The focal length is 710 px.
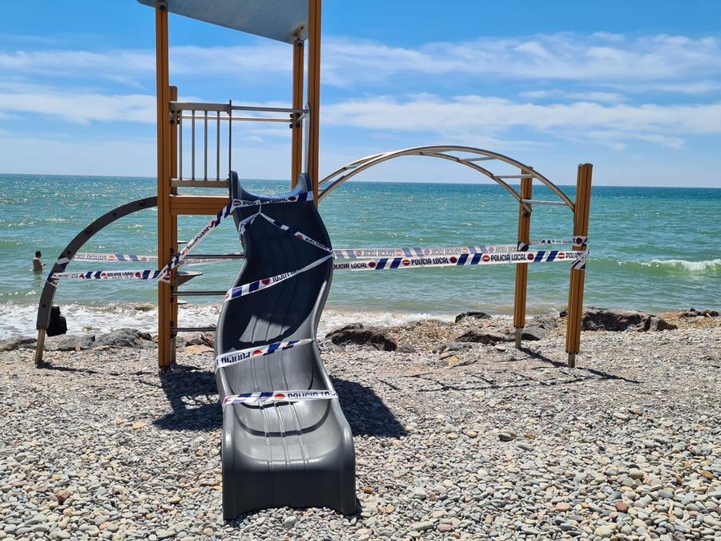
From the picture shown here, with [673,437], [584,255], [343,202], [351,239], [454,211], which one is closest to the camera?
[673,437]

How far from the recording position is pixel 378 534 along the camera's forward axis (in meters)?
4.00

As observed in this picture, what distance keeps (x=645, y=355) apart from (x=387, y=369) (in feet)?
10.3

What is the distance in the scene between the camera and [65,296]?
54.5ft

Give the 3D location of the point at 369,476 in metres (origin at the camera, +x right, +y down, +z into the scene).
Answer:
(0.06, 1.39, 4.75)

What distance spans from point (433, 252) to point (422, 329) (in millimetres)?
5175

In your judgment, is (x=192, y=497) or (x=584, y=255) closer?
(x=192, y=497)

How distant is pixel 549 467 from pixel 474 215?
5287 cm

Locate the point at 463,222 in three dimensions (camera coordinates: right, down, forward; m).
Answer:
(7.08, -3.32, 48.88)

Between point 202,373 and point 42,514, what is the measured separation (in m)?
3.41

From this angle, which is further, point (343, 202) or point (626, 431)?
point (343, 202)

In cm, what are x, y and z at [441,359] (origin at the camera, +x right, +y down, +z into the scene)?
(101, 110, 879)

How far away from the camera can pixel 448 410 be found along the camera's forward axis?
6.25 m

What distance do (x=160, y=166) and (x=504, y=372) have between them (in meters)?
4.19

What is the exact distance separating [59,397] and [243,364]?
1.86 meters

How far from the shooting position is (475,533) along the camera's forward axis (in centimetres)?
402

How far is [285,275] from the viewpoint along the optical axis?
21.2ft

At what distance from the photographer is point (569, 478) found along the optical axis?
4.69 m

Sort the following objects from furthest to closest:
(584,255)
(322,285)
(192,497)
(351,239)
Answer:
(351,239) → (584,255) → (322,285) → (192,497)

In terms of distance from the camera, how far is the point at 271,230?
7030 mm

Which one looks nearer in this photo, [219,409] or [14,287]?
[219,409]

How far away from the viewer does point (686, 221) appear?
168 feet

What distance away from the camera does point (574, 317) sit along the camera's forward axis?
7.94 metres
